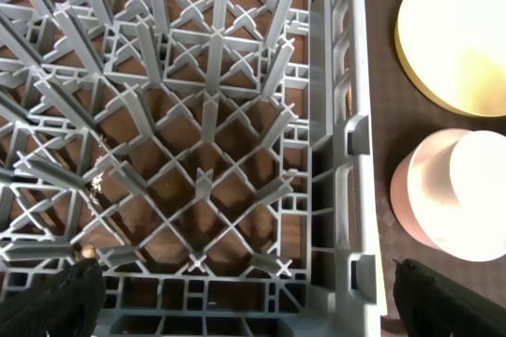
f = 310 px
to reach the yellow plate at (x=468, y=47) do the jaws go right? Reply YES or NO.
YES
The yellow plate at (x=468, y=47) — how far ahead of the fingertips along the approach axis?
31.7 cm
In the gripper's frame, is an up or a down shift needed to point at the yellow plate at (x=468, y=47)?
up
